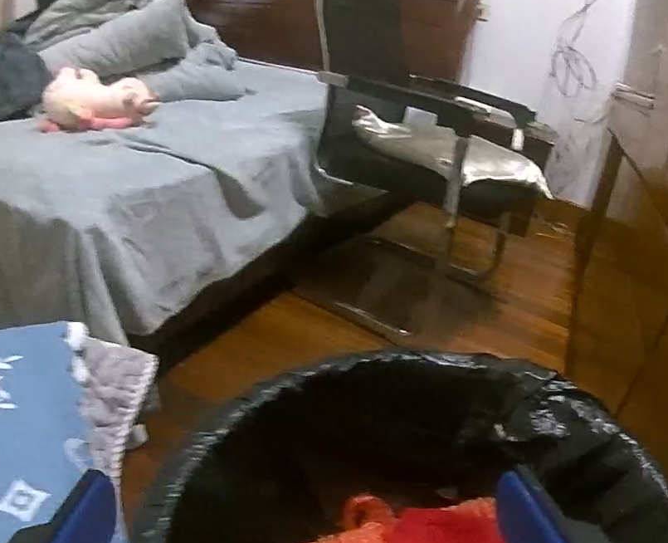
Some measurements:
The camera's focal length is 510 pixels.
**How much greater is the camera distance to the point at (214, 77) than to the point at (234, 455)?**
1255 mm

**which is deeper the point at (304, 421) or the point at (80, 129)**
The point at (80, 129)

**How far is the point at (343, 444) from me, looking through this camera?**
361 mm

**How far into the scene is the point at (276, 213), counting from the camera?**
1240 mm

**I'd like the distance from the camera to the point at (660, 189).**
820 mm

